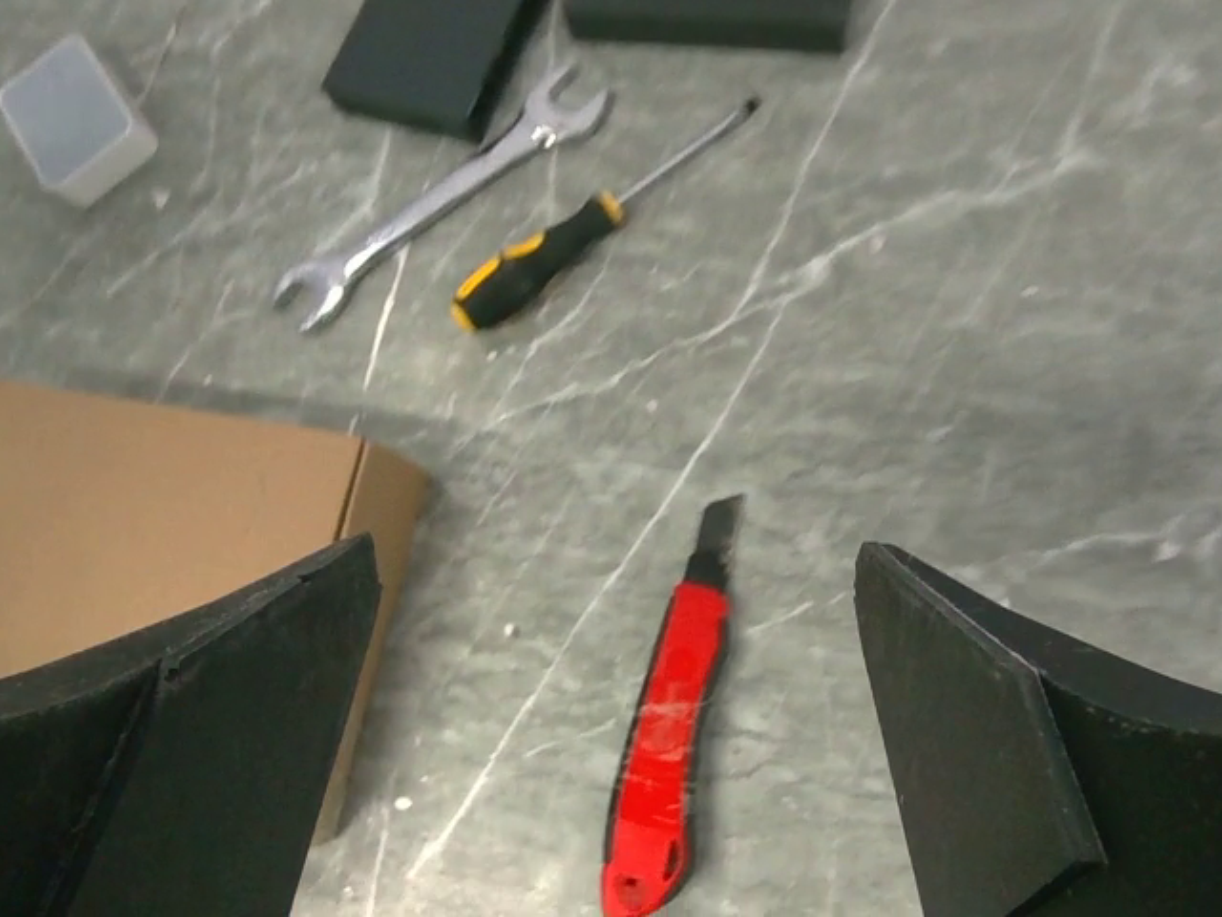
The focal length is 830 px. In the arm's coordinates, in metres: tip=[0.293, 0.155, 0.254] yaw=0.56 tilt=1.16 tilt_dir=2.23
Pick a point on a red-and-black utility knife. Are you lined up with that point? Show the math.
Red-and-black utility knife: pixel (648, 826)
Where the gripper would land if lowered vertically: (757, 642)
Error right in the image ≈ -0.046 m
Error up in the image ≈ -0.076 m
Image right, in the arm's axes = (cos(yaw), sin(yaw)) = (cos(0.56), sin(0.56)) = (0.847, 0.531)
Image up, in the arm's axes = (-sin(yaw), cos(yaw)) = (-0.531, 0.847)
Move = error right * image right + error up * image up = -0.046 * (0.847, 0.531) + (-0.076) * (-0.531, 0.847) = (0.001, -0.089) m
Target = tip + move = (0.293, 0.155) + (0.001, -0.089) = (0.294, 0.066) m
Length of the move = sqrt(0.001^2 + (-0.089)^2) = 0.089 m
Lined up (within 0.02 m)? 0.089 >= 0.02, so no
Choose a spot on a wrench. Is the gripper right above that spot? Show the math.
Wrench: pixel (547, 125)
Where the gripper would land if lowered vertically: (757, 642)
Error right in the image ≈ -0.106 m
Error up in the image ≈ 0.286 m
Image right, in the arm's axes = (cos(yaw), sin(yaw)) = (cos(0.56), sin(0.56)) = (0.847, 0.531)
Image up, in the arm's axes = (-sin(yaw), cos(yaw)) = (-0.531, 0.847)
Move = error right * image right + error up * image up = -0.106 * (0.847, 0.531) + 0.286 * (-0.531, 0.847) = (-0.242, 0.186) m
Target = tip + move = (0.293, 0.155) + (-0.242, 0.186) = (0.051, 0.341) m
Length of the move = sqrt((-0.242)^2 + 0.186^2) = 0.305 m
Lined up (within 0.02 m)? 0.305 >= 0.02, so no
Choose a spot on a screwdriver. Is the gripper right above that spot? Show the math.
Screwdriver: pixel (518, 272)
Where the gripper would land if lowered vertically: (757, 642)
Error right in the image ≈ -0.112 m
Error up in the image ≈ 0.185 m
Image right, in the arm's axes = (cos(yaw), sin(yaw)) = (cos(0.56), sin(0.56)) = (0.847, 0.531)
Image up, in the arm's axes = (-sin(yaw), cos(yaw)) = (-0.531, 0.847)
Move = error right * image right + error up * image up = -0.112 * (0.847, 0.531) + 0.185 * (-0.531, 0.847) = (-0.193, 0.097) m
Target = tip + move = (0.293, 0.155) + (-0.193, 0.097) = (0.100, 0.252) m
Length of the move = sqrt((-0.193)^2 + 0.097^2) = 0.216 m
Lined up (within 0.02 m)? 0.216 >= 0.02, so no
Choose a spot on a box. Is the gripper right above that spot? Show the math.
Box: pixel (130, 505)
Where the gripper would land if lowered vertically: (757, 642)
Error right in the image ≈ -0.288 m
Error up in the image ≈ 0.064 m
Image right, in the arm's axes = (cos(yaw), sin(yaw)) = (cos(0.56), sin(0.56)) = (0.847, 0.531)
Image up, in the arm's axes = (-sin(yaw), cos(yaw)) = (-0.531, 0.847)
Move = error right * image right + error up * image up = -0.288 * (0.847, 0.531) + 0.064 * (-0.531, 0.847) = (-0.278, -0.099) m
Target = tip + move = (0.293, 0.155) + (-0.278, -0.099) = (0.015, 0.056) m
Length of the move = sqrt((-0.278)^2 + (-0.099)^2) = 0.295 m
Lined up (within 0.02 m)? 0.295 >= 0.02, so no
